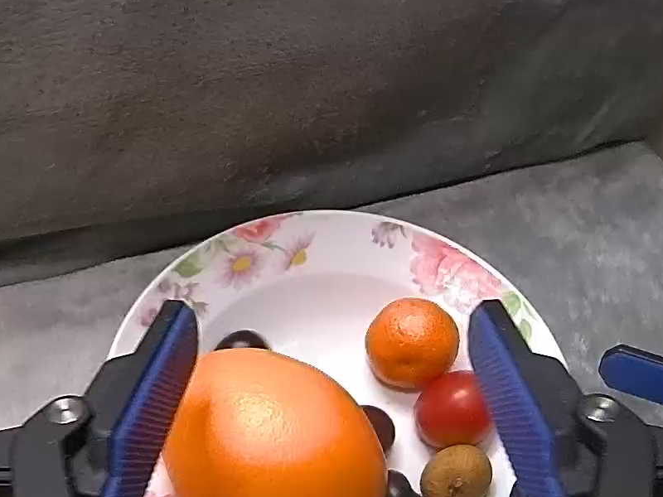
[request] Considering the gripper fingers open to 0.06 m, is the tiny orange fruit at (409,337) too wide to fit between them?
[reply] no
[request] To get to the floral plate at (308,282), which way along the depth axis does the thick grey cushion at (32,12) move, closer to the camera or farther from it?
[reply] farther
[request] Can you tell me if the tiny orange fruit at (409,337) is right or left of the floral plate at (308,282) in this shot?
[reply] right
